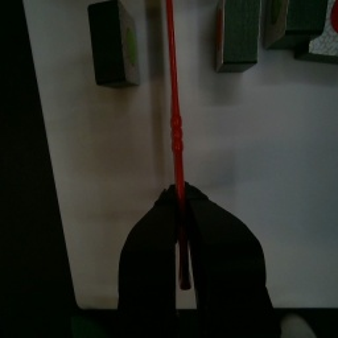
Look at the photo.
Between the white cutting board seen at [263, 172] and the surface at [169, 147], how far is it? In millimeters, please.
Straight line: 72 mm.
Between the surface at [100, 127] and the surface at [68, 62], how far is it? In millimeters, please.
Straight line: 43 mm.
Between the surface at [191, 177] and the surface at [166, 73], how far is it? In millimeters, please.
Straight line: 61 mm.
Between the surface at [302, 151] and the surface at [301, 86], how far is it? In millimeters, please.
Straight line: 34 mm.
In this picture, how far from the camera is the white cutting board seen at [263, 172]? In millimeters, please.
154 mm or so.
What depth does the camera see the surface at [191, 177] at? In millimeters, please.
It's 161 mm away.
